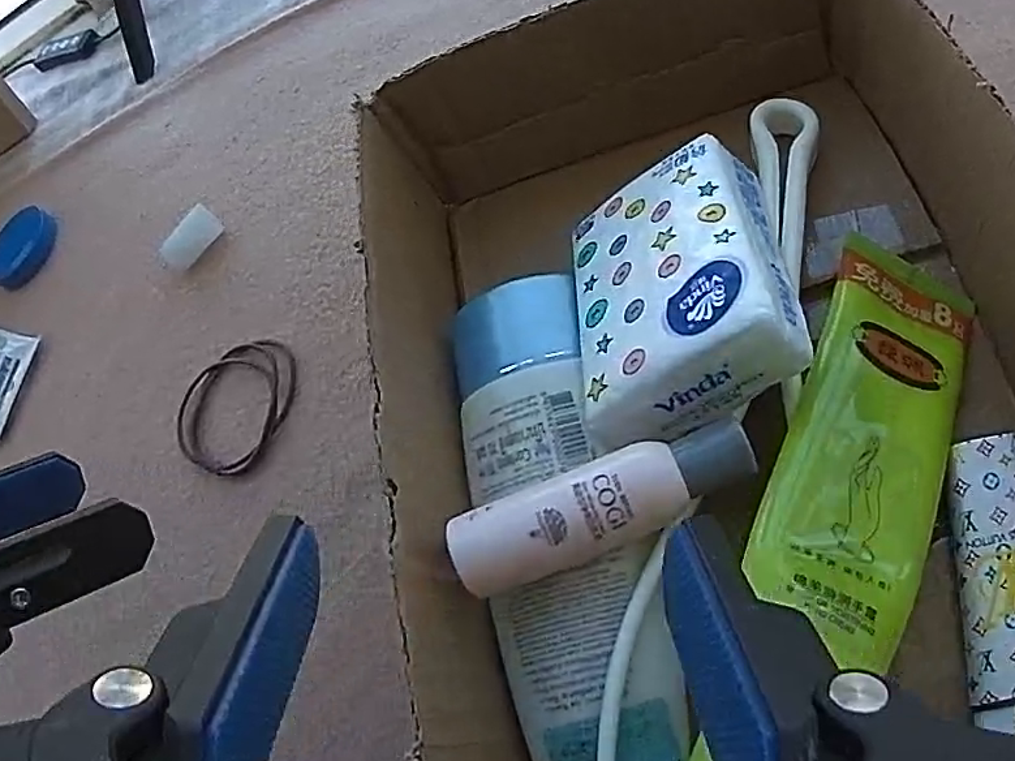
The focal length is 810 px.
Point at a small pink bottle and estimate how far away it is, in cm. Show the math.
Pixel: (576, 519)
Edge pixels: (454, 565), (750, 445)
Span in pixels = sqrt((750 - 454)^2 + (565 - 445)^2) = 319 px
True span: about 7.1 cm
Distance from the camera = focal length * true span / span in pixels = 810 * 7.1 / 319 = 18.0 cm
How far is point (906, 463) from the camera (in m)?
0.170
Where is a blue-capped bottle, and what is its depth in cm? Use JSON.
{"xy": [517, 362], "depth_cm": 21.7}
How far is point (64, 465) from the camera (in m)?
0.205
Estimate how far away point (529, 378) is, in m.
0.213
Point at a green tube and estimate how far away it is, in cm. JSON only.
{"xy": [876, 454], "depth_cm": 17.1}
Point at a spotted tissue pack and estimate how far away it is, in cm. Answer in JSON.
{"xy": [687, 297], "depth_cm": 18.2}
